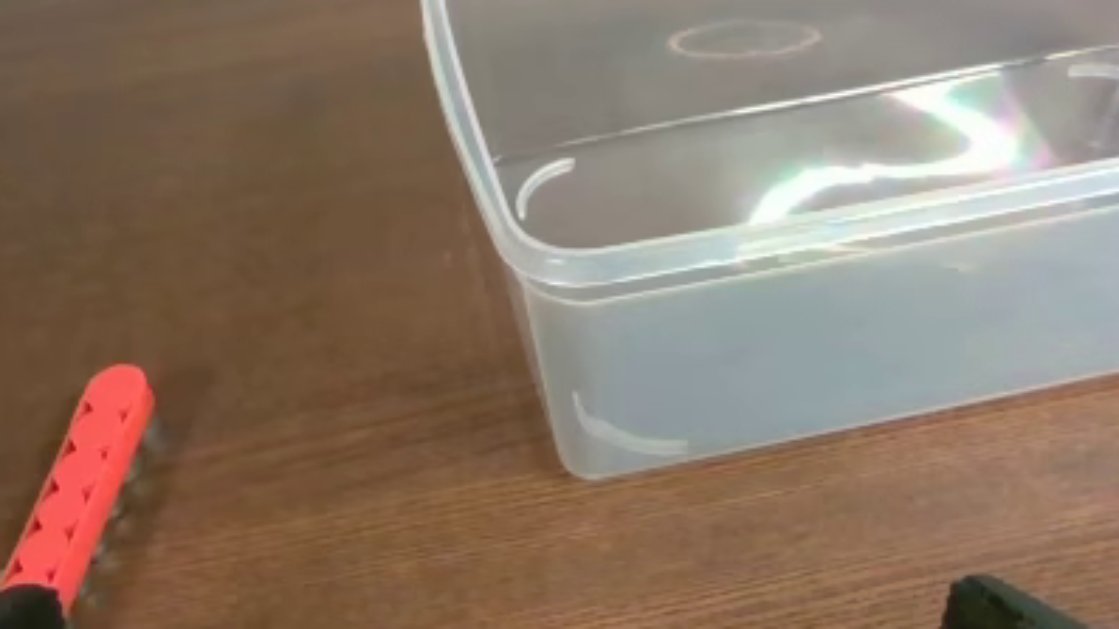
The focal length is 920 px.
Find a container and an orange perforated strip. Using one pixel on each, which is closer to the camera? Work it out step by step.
Container: pixel (931, 108), depth ≈ 38.0 cm
Orange perforated strip: pixel (97, 458), depth ≈ 26.4 cm
Depths: 26.4 < 38.0
Closer to the camera: orange perforated strip
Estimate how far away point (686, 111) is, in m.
0.393
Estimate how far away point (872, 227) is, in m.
0.215
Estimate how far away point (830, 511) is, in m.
0.254
